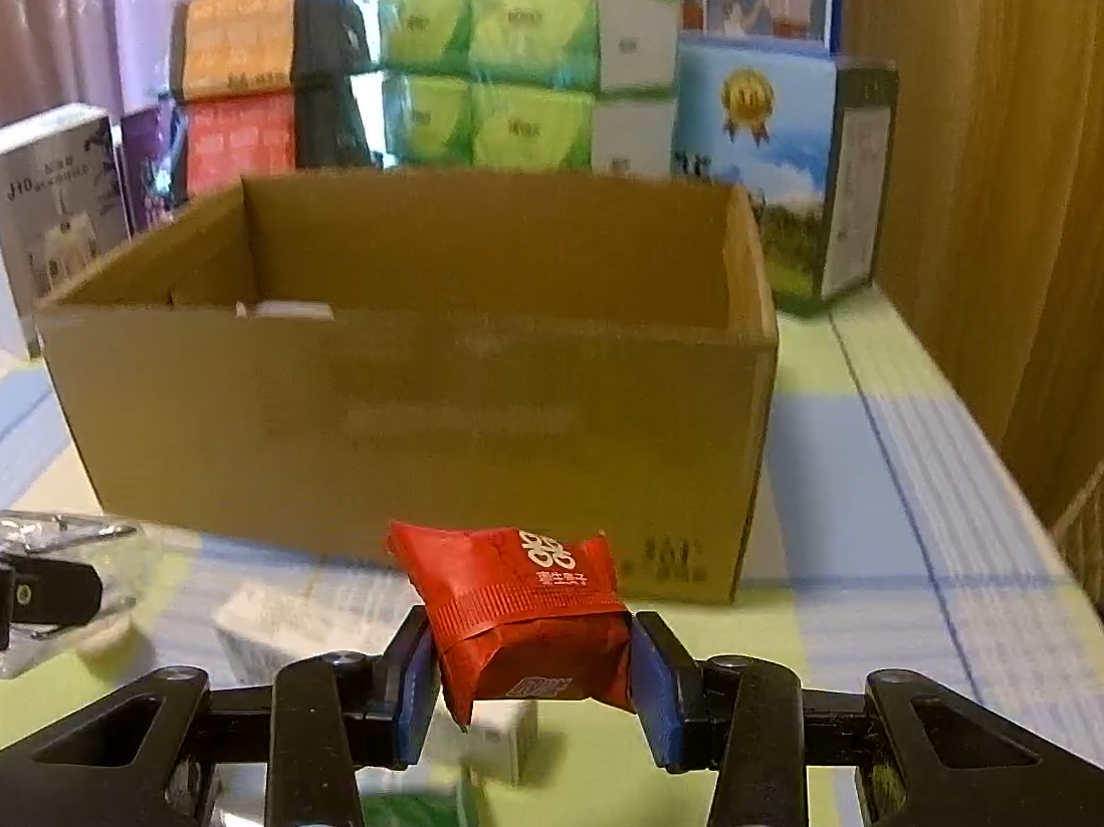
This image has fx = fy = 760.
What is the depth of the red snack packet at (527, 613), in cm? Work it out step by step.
Real size ≈ 3.1 cm
Opposite edges: (430, 623), (624, 605)
Size in pixels = √((624 − 430)² + (623 − 605)²) = 195 px
Distance = focal length × real size / size in pixels = 760 × 3.1 / 195 = 12.1 cm
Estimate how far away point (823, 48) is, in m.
0.490
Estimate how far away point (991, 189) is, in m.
0.646
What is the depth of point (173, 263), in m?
0.403
